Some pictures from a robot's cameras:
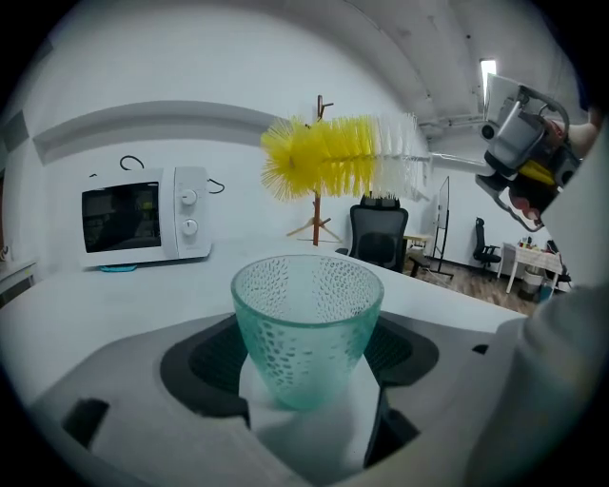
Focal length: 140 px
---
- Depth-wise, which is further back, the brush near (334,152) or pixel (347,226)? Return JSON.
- {"answer": "pixel (347,226)"}
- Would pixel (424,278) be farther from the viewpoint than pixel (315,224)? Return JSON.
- {"answer": true}
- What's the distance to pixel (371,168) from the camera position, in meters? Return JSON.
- {"answer_m": 0.073}
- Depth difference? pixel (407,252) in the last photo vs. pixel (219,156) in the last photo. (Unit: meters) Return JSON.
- {"answer_m": 1.742}
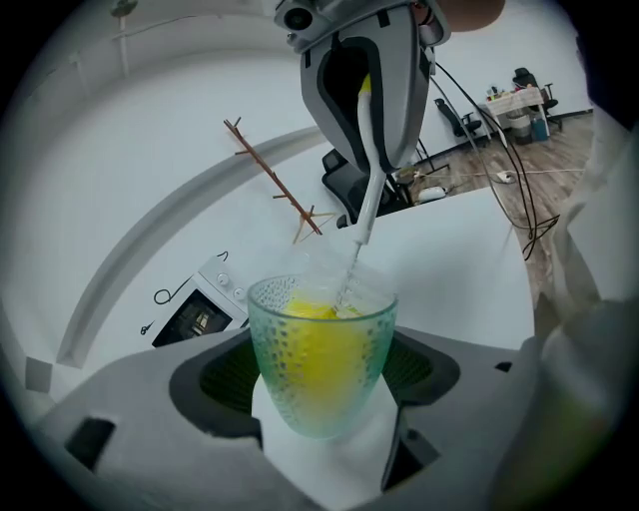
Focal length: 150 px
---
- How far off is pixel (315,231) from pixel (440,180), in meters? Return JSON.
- {"answer_m": 2.120}
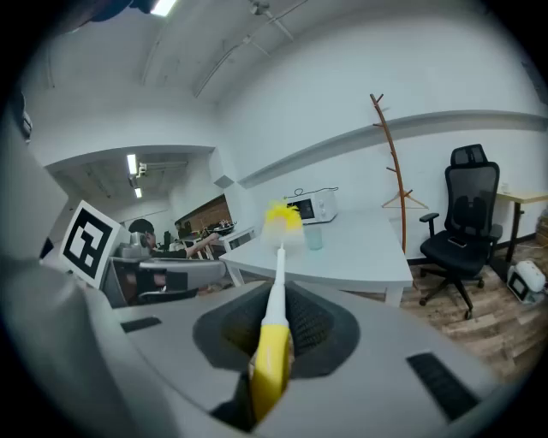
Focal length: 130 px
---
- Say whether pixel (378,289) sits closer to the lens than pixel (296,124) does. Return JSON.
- {"answer": true}
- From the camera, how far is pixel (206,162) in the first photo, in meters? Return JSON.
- {"answer_m": 0.630}
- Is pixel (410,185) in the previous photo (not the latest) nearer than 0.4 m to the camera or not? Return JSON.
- {"answer": false}
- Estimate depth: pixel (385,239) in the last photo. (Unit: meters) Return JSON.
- {"answer_m": 0.456}
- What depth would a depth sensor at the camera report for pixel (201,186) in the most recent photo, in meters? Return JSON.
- {"answer_m": 2.805}
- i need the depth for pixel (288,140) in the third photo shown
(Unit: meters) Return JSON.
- {"answer_m": 1.291}
